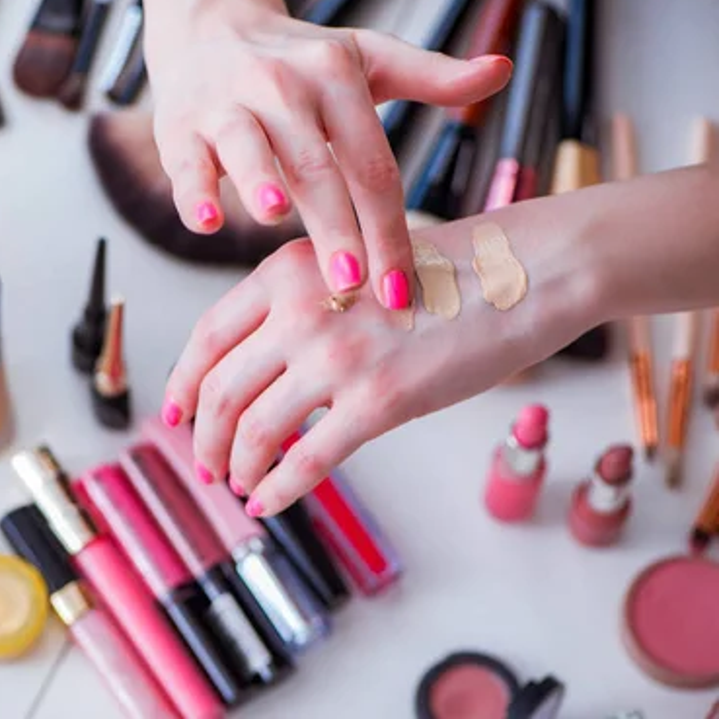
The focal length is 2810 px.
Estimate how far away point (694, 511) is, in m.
1.111
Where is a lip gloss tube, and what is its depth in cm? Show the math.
Pixel: (209, 569)
Edges: (135, 447), (275, 682)
Size in the image = sqrt((275 - 135)^2 + (682 - 447)^2) = 274 px
Real size: about 10.5 cm
Distance from the camera = focal length * real size / size in the image = 2810 * 10.5 / 274 = 107.7 cm
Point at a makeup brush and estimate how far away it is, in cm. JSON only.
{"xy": [579, 115], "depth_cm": 116.4}
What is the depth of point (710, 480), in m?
1.118
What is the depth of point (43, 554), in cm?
107.5
